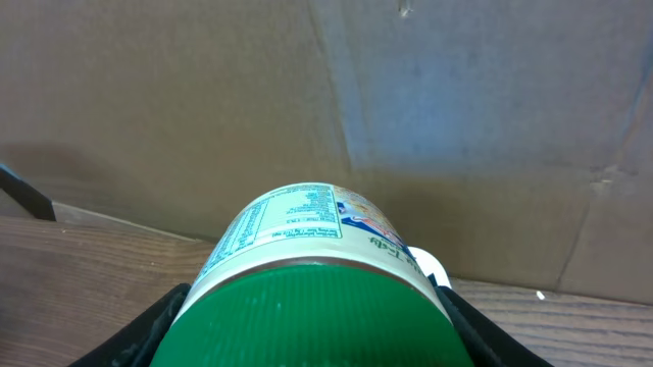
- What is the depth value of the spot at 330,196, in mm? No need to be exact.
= 98
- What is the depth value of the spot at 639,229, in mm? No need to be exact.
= 194
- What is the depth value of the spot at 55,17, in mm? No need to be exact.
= 249
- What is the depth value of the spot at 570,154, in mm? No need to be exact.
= 177
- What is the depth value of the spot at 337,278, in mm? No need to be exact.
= 64
